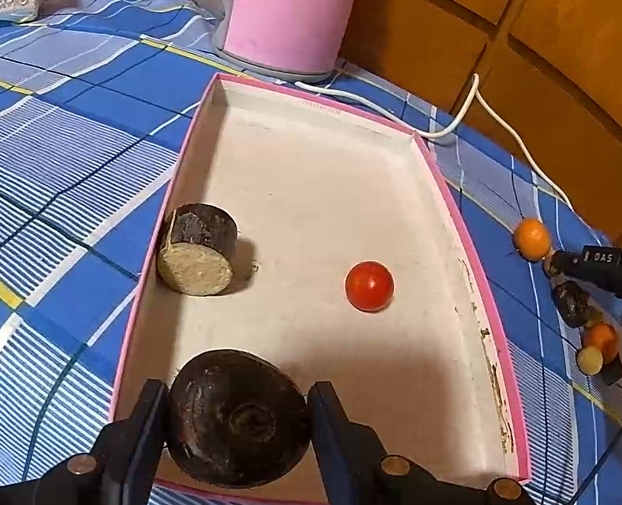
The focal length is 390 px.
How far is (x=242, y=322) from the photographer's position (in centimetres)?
18.0

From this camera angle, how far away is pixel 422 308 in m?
0.23

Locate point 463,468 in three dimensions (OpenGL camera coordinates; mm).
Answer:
(85, -107, -169)

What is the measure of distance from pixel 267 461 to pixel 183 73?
364 millimetres

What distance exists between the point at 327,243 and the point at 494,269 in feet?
0.54

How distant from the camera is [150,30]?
0.42 m

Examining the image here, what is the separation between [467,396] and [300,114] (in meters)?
0.25

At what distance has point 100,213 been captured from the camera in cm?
19.4

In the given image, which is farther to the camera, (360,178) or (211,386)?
(360,178)

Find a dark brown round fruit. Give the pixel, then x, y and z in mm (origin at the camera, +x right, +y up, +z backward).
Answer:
(237,432), at (-18, -46, -91)

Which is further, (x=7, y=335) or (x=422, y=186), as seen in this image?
(x=422, y=186)

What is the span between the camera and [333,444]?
0.08m

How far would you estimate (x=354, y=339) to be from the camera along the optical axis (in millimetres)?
198

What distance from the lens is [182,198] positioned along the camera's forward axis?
0.676 ft

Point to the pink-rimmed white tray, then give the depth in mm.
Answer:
[335, 194], 278 mm

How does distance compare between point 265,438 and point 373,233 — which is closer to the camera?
point 265,438

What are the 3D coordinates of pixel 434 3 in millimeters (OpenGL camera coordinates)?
(190, 350, -452)

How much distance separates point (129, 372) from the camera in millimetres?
125

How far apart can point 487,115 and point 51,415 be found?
24.12 inches

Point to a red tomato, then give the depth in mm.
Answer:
[368, 286], 198 mm
